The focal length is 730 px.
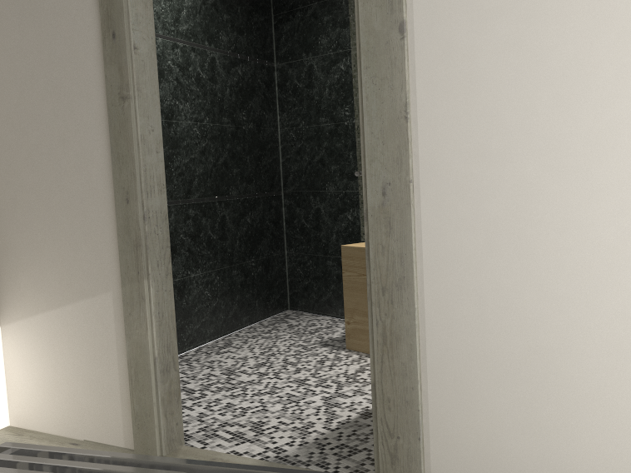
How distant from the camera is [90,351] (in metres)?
3.61

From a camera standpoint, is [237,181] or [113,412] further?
[237,181]

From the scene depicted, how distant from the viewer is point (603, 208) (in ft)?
7.37

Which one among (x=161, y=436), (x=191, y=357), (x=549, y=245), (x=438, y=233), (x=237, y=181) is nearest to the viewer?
(x=549, y=245)

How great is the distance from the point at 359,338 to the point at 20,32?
2691 millimetres

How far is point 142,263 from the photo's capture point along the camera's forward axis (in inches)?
131

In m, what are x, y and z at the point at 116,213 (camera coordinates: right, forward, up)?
(-0.86, 3.39, 0.10)

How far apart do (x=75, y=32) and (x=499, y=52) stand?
2.01 meters

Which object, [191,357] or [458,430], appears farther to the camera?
[191,357]

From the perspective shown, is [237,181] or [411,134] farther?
[237,181]

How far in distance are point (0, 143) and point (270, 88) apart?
3003mm

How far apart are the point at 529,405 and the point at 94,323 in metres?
2.10

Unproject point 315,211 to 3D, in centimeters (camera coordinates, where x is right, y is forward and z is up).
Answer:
(0, 631, 22)

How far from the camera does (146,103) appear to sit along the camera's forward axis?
130 inches

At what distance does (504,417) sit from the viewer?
2.46m

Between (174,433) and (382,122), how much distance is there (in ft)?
5.87

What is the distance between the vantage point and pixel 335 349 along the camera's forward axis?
202 inches

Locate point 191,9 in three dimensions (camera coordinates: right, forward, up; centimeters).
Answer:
(-87, 547, 164)

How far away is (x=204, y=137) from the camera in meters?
5.59

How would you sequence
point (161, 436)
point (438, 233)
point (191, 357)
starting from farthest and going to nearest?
point (191, 357), point (161, 436), point (438, 233)

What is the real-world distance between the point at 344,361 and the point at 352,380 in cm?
44

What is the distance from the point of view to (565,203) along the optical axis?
7.53ft

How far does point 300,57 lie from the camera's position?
6257mm
